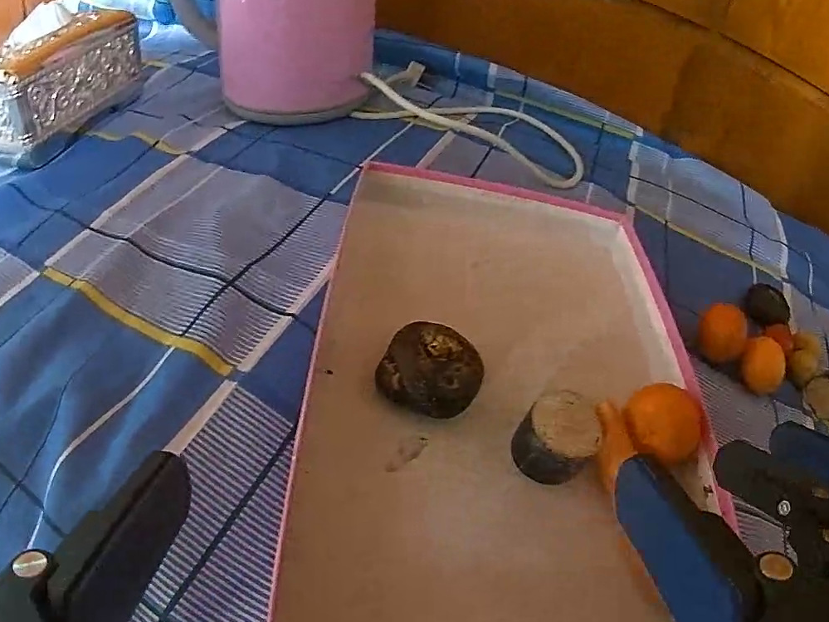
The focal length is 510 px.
Q: Find the true width of the dark round fruit at (431,372).
A: Edge to edge, the dark round fruit at (431,372) spans 0.045 m.
Q: So how far away from us is the pink kettle in this picture?
A: The pink kettle sits 0.370 m from the camera.
Q: Work out how far the tissue box is from the camera's viewpoint.
A: From the look of it, the tissue box is 0.313 m from the camera.
Q: Looking at this photo, what's the depth of the dark round fruit at (431,372)?
A: The dark round fruit at (431,372) appears at a camera distance of 0.220 m.
Q: how far away is the pink-rimmed tray from the camera in this shot
A: From the look of it, the pink-rimmed tray is 0.175 m from the camera.
